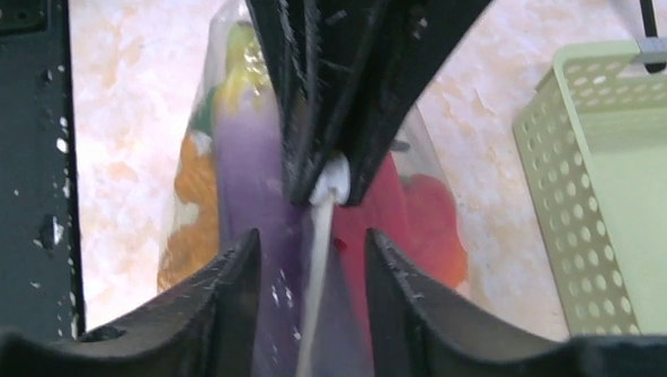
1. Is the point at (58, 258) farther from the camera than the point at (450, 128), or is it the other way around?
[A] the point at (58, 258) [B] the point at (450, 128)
B
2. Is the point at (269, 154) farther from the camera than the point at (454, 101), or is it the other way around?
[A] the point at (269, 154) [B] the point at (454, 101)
B
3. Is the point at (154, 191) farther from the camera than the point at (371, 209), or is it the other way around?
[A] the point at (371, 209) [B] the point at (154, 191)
B
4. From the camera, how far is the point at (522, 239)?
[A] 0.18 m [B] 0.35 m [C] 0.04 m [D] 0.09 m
B
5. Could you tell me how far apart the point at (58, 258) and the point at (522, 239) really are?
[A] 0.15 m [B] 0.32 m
B
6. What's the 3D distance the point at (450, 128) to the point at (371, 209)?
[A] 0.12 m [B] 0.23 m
B
